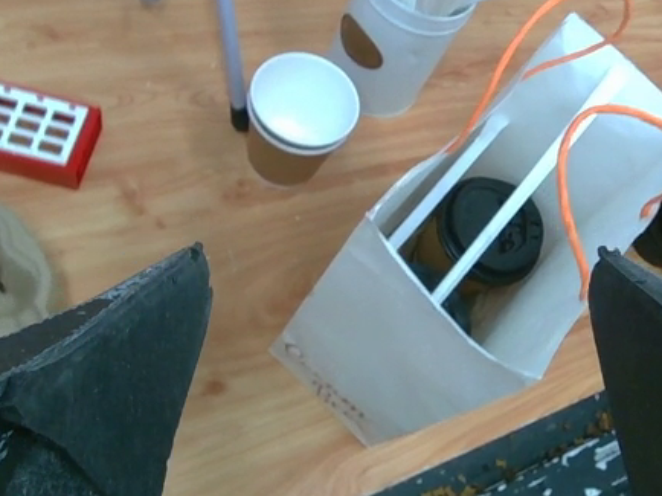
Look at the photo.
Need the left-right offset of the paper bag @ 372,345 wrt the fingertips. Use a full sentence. To line the gripper up with the paper bag @ 372,345, it needs to move 2 cm left.
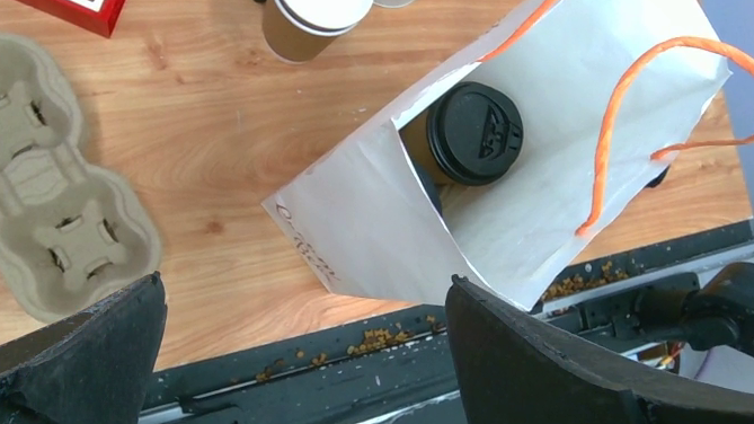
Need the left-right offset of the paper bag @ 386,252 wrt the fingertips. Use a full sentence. To line the gripper up with the paper bag @ 386,252, it needs to move 5 cm right.
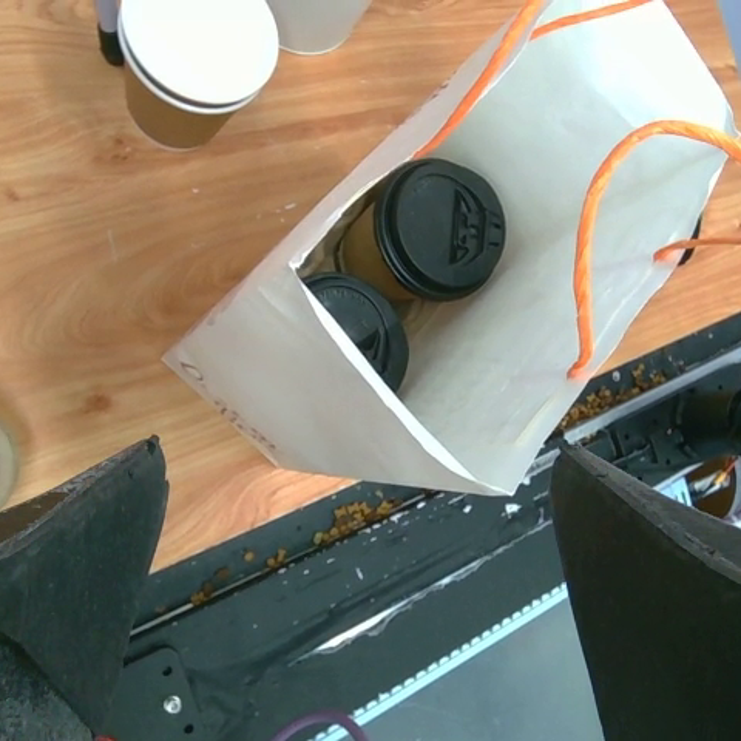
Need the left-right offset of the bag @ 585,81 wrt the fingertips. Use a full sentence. To line the gripper up with the bag @ 585,81, it needs to move 11 cm right.
